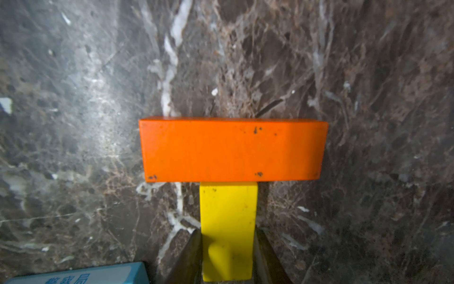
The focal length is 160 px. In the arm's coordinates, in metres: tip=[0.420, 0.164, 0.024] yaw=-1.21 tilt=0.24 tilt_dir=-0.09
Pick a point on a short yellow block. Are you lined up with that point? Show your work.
Short yellow block: pixel (228, 209)
Where the gripper would land: (225, 236)
Offset right in the picture ≈ 0.000 m
Offset up in the picture ≈ 0.022 m
Picture right, in the arm's axes = (cos(yaw), sin(yaw)) = (cos(-1.21), sin(-1.21)) = (0.353, -0.936)
Picture up, in the arm's axes = (-sin(yaw), cos(yaw)) = (0.936, 0.353)
Move = offset right × picture right + offset up × picture up = 0.000 × (0.353, -0.936) + 0.022 × (0.936, 0.353) = (0.021, 0.008) m
Goal = tip + move = (0.420, 0.164) + (0.021, 0.008) = (0.441, 0.172) m
Distance to move = √(0.021² + 0.008²) = 0.022 m
Lined up (within 0.02 m)? 0.022 ≥ 0.02, so no
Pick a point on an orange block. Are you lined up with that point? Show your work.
Orange block: pixel (233, 150)
Where the gripper would land: (225, 236)
Offset right in the picture ≈ 0.002 m
Offset up in the picture ≈ 0.051 m
Picture right, in the arm's axes = (cos(yaw), sin(yaw)) = (cos(-1.21), sin(-1.21)) = (0.353, -0.936)
Picture up, in the arm's axes = (-sin(yaw), cos(yaw)) = (0.936, 0.353)
Move = offset right × picture right + offset up × picture up = 0.002 × (0.353, -0.936) + 0.051 × (0.936, 0.353) = (0.048, 0.016) m
Goal = tip + move = (0.420, 0.164) + (0.048, 0.016) = (0.468, 0.180) m
Distance to move = √(0.048² + 0.016²) = 0.051 m
Lined up (within 0.02 m)? 0.051 ≥ 0.02, so no
